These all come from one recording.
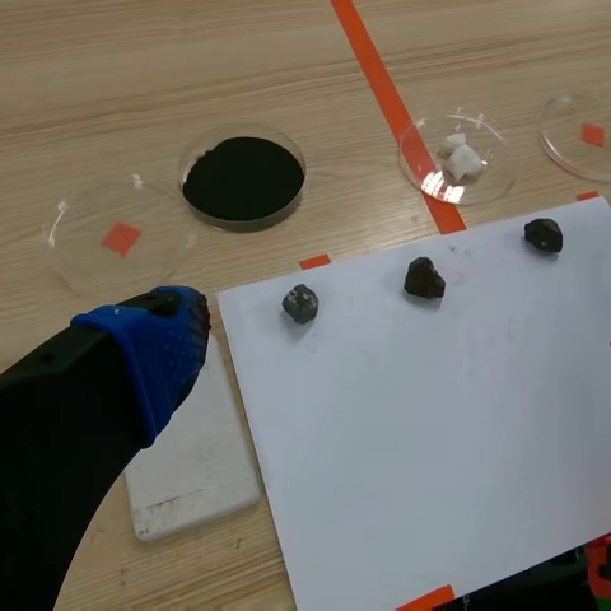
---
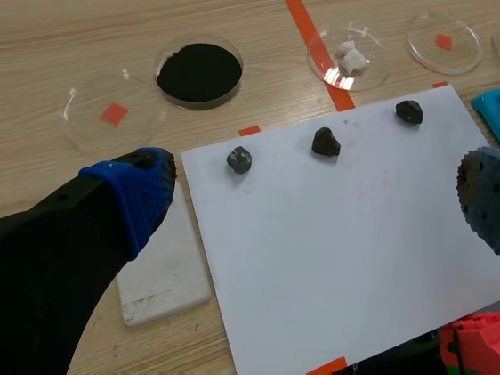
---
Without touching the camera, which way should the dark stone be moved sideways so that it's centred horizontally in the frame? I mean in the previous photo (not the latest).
left
